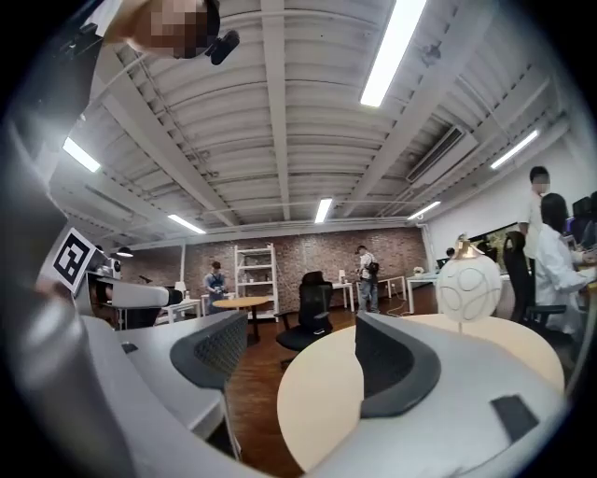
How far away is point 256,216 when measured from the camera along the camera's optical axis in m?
4.242

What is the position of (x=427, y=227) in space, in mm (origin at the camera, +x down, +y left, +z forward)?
(-604, -4954, 4343)

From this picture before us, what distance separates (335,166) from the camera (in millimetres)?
2508

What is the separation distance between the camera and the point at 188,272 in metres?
4.045

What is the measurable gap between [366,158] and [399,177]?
1302 millimetres

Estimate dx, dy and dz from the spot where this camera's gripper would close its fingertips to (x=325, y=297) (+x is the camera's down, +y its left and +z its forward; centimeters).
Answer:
(60.9, -31.9, 153.6)

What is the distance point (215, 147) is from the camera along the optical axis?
5.660 ft

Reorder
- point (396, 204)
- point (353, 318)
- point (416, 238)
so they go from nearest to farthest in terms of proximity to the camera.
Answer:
point (353, 318) < point (396, 204) < point (416, 238)

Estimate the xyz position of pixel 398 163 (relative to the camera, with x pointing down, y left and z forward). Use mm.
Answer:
(-1671, -2098, 2397)

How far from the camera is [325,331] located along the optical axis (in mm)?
1401

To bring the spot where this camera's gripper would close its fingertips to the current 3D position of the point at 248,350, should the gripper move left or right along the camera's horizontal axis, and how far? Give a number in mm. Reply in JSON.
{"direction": "left", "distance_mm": 810}

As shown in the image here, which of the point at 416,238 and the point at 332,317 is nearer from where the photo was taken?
the point at 332,317

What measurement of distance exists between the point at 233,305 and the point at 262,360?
941mm

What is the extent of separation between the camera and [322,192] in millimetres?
3399

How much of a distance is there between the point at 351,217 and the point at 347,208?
1047 millimetres

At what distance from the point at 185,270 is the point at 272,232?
3.348 m

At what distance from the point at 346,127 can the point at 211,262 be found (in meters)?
4.976

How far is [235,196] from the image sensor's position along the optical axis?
3125 millimetres

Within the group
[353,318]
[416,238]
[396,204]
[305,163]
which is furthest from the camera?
[416,238]

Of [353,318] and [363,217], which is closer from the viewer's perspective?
[353,318]

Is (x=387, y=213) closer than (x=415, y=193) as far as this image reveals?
No

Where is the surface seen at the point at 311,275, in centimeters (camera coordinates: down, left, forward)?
(44.7, -15.8, 188.1)

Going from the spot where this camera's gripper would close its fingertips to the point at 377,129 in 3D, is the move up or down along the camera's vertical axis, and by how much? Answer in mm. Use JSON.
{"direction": "up", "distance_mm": 1804}

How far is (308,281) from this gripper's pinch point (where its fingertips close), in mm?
1835

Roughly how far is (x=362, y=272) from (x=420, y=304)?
1.781 meters

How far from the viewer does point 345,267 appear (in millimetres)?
4421

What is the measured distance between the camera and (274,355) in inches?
68.96
